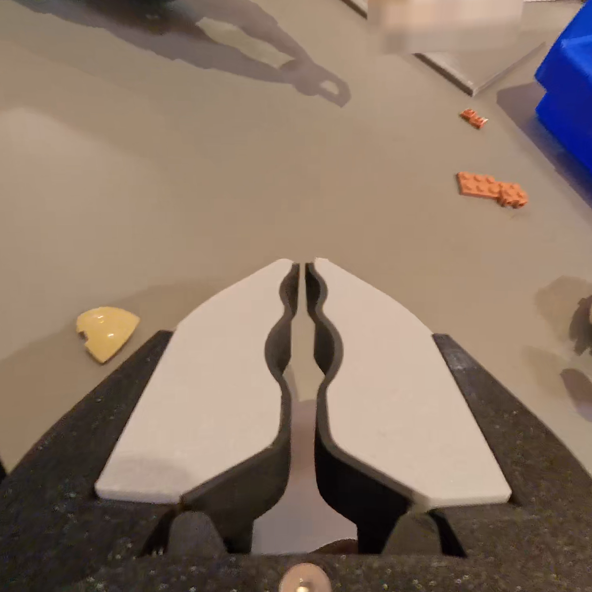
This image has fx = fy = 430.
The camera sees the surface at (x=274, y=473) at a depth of 2.8 in.
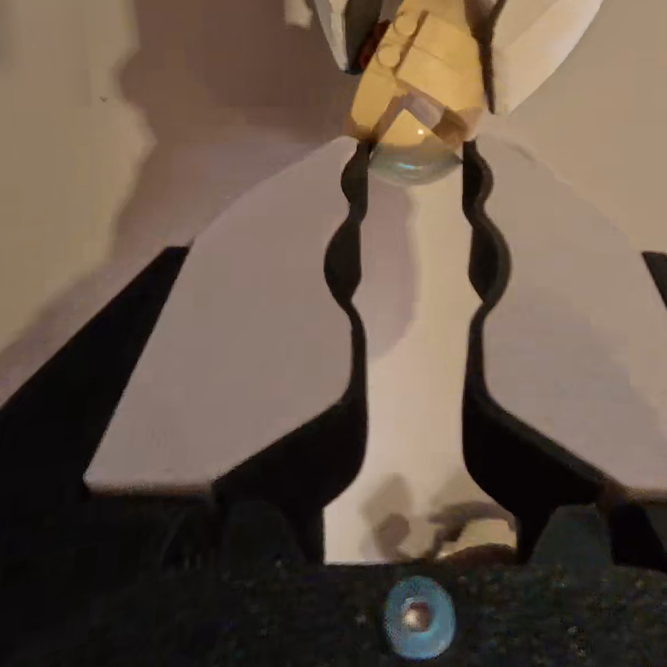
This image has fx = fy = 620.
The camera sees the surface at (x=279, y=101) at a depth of 8.3 in.
